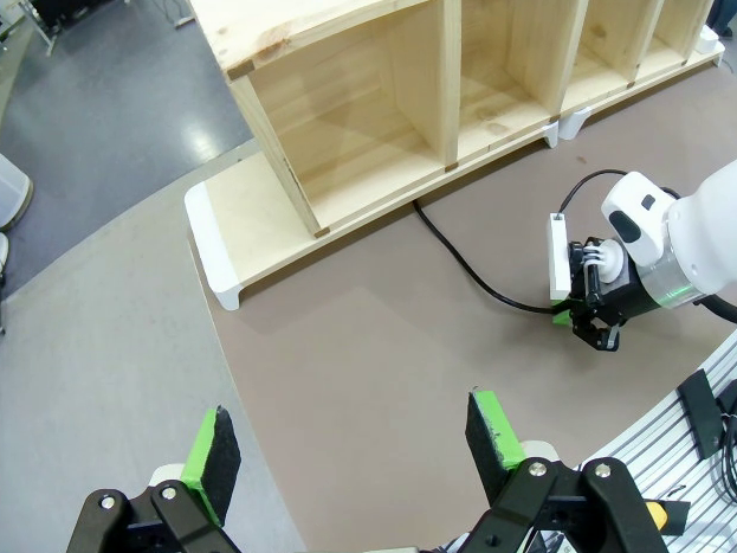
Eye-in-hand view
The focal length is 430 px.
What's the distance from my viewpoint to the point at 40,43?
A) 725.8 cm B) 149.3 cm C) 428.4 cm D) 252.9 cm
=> D
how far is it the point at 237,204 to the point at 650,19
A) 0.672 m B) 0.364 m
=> A
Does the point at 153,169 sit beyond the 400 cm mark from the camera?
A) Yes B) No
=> B
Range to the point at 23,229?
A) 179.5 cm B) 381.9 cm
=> A
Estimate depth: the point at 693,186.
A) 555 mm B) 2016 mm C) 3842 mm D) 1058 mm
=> A
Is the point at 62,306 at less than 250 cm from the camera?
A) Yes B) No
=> A
